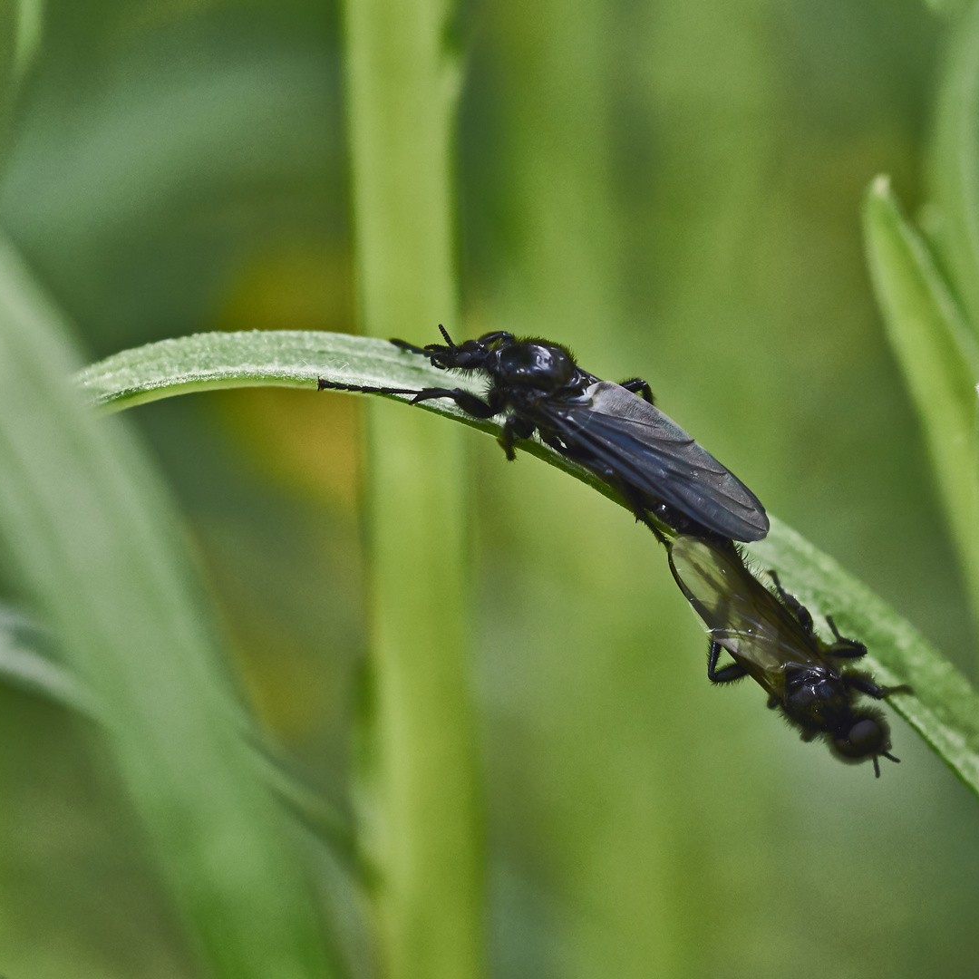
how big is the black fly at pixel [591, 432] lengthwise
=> It measures roughly 1 centimetre.
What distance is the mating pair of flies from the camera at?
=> 4 centimetres or so.
